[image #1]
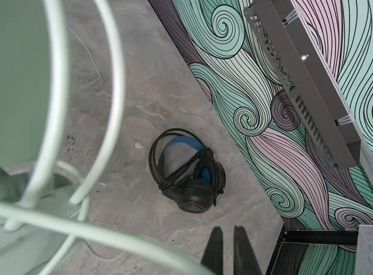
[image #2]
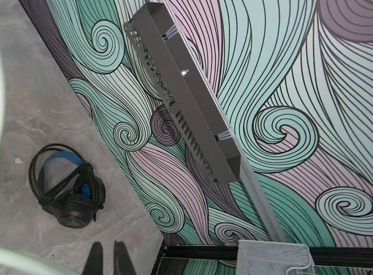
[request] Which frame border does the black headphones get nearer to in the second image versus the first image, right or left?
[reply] Left.
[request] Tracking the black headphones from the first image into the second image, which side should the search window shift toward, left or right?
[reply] Left.
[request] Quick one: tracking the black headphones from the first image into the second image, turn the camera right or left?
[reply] Left.
